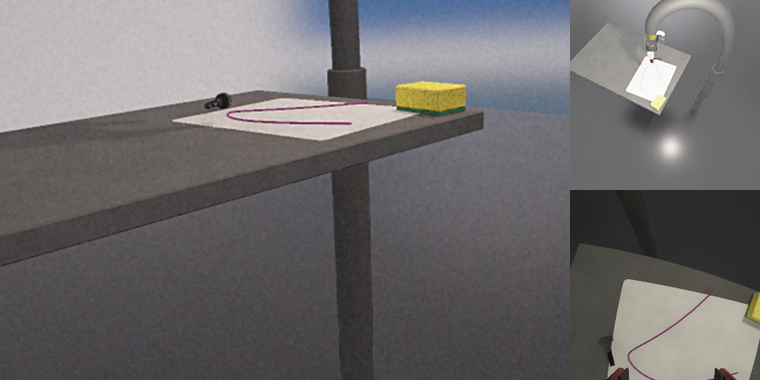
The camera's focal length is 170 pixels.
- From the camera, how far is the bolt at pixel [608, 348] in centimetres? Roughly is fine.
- Approx. 33 cm
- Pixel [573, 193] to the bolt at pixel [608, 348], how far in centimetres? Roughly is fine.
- Approx. 176 cm
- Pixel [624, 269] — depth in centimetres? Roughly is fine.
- Approx. 38 cm
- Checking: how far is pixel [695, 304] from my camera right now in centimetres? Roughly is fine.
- Approx. 36 cm
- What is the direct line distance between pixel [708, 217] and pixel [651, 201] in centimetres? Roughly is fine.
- Approx. 49 cm
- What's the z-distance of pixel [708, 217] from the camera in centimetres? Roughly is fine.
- Approx. 131 cm
